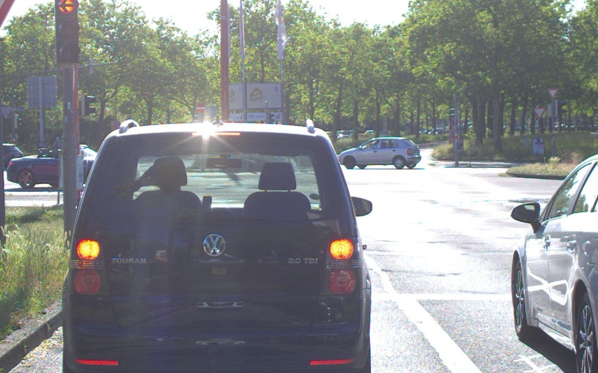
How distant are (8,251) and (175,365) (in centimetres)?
649

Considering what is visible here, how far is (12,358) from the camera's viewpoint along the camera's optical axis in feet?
32.4

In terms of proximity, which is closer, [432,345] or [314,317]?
[314,317]

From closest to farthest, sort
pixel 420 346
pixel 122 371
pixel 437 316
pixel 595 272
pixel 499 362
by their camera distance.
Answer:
pixel 122 371
pixel 595 272
pixel 499 362
pixel 420 346
pixel 437 316

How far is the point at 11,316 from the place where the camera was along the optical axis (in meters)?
12.0

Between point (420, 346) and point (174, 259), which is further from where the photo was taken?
point (420, 346)

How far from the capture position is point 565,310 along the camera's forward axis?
10.3 metres

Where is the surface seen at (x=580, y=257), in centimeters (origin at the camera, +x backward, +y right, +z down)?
(-957, 175, 44)

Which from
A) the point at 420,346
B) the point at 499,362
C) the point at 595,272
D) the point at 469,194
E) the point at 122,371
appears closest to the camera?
the point at 122,371

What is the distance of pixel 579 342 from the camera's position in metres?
9.84

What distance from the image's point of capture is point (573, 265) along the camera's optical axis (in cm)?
980

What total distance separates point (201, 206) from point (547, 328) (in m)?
3.01

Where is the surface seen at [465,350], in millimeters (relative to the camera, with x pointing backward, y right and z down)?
(-11264, 1220, 1198)

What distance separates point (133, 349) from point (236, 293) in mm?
610

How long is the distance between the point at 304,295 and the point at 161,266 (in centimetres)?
77

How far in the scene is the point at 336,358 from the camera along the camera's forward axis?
26.2 feet

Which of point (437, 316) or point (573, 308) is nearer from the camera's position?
point (573, 308)

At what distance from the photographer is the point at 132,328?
26.3 feet

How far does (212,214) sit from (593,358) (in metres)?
2.51

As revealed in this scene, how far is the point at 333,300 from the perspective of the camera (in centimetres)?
806

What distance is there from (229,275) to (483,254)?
43.9 ft

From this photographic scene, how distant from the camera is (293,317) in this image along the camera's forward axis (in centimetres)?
800

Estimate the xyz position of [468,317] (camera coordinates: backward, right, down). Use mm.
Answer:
(-13475, 1483, 1138)
